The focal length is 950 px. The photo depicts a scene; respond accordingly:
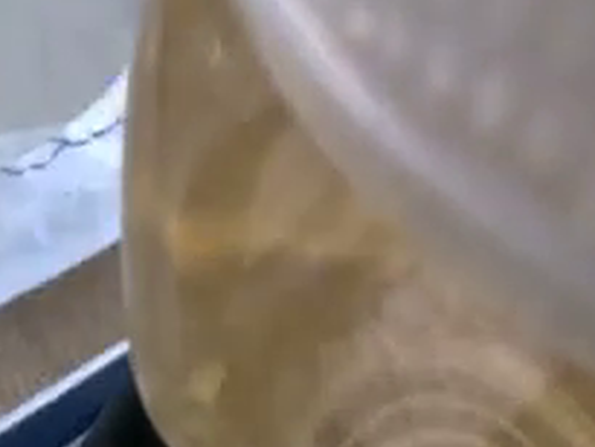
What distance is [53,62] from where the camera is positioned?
355 millimetres

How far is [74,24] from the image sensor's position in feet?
1.196

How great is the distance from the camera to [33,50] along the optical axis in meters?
0.355

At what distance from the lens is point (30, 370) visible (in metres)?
0.298

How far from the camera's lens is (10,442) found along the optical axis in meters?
0.228

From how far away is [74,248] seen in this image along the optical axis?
0.252 metres

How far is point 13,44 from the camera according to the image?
35.5cm
